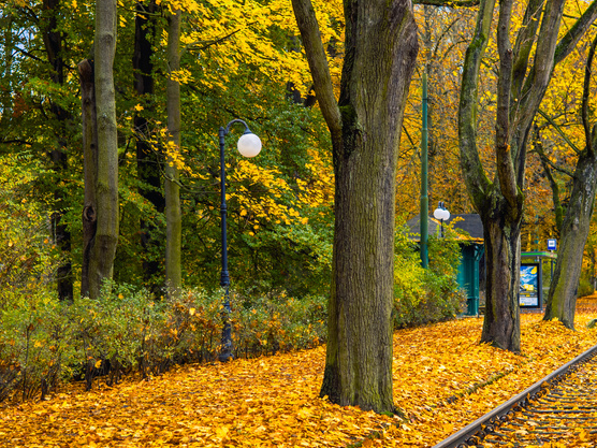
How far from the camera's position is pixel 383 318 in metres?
8.97

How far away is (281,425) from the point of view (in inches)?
311

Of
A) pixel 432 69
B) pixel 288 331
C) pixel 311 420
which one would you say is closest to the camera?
pixel 311 420

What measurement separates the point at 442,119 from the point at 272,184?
1835cm

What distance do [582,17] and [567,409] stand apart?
30.2 feet

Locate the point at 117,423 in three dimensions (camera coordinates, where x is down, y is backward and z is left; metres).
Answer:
(2.09, -8.30, 1.90)

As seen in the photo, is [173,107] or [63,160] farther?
[63,160]

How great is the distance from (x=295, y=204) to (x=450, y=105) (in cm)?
1617

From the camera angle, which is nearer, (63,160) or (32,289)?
(32,289)

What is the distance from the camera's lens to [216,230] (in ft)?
67.7

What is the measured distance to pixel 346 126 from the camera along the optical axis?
8.81 m

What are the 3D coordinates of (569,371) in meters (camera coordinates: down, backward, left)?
(2.49, -13.34, -4.60)

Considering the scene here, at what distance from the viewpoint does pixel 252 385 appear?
1095cm

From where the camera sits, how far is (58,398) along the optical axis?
10.3 m

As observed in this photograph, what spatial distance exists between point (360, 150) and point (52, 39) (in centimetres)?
1379

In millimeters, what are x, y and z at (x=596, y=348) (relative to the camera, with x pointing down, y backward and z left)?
(2633, -16640, -6320)

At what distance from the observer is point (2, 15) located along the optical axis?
19.7 metres

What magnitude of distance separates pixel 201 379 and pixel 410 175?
26.0 metres

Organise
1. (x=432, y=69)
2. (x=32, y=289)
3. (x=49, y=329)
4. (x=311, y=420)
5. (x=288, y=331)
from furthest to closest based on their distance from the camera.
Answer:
(x=432, y=69), (x=288, y=331), (x=32, y=289), (x=49, y=329), (x=311, y=420)

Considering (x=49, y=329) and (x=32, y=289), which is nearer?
(x=49, y=329)

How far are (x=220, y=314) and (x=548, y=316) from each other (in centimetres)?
1191

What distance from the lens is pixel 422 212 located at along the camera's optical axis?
2306cm

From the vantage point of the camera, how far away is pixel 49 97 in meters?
18.2
